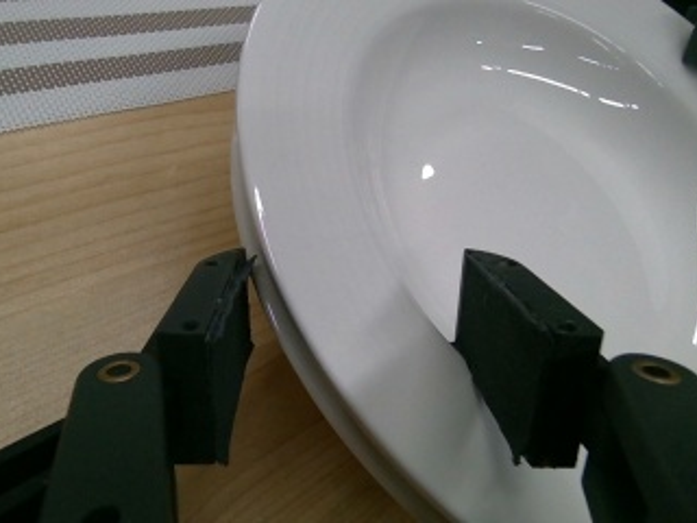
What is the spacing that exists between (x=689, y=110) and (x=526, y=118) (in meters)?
0.06

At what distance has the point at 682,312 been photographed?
0.588 feet

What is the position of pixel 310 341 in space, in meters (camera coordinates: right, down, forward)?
(-0.007, 0.014, 0.083)

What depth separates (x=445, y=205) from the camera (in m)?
0.16

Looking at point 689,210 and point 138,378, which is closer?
point 138,378

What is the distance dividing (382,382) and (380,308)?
14mm

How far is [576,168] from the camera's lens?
0.19 m

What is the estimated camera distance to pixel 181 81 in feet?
0.57

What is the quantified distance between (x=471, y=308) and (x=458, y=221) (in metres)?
0.08

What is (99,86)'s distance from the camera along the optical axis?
0.16 meters

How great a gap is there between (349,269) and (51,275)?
0.08m

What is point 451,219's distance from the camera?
16.1 centimetres

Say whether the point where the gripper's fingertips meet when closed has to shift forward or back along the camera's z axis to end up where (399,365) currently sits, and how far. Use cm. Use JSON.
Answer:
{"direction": "back", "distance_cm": 2.6}

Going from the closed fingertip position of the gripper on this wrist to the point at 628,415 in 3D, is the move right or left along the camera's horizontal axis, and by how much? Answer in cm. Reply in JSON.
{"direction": "right", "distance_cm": 3.2}

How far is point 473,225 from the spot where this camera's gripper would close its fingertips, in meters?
0.07

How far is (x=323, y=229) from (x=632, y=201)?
6.25 inches

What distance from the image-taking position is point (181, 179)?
0.15m

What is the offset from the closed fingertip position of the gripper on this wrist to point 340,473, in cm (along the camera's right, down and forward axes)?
(-0.3, 4.8, 1.0)

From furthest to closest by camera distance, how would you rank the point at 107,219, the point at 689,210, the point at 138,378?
the point at 689,210
the point at 107,219
the point at 138,378

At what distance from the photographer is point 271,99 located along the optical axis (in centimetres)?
10.0

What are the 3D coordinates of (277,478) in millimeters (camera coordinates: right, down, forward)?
(-18, 55, 118)

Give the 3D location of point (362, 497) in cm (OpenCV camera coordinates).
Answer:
(0.3, 6.2, 12.3)

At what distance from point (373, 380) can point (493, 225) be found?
0.10 m

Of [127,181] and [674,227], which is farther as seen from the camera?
[674,227]

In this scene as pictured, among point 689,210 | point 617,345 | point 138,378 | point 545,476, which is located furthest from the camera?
point 689,210

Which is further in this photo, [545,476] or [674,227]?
[674,227]

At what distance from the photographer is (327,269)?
0.296 feet
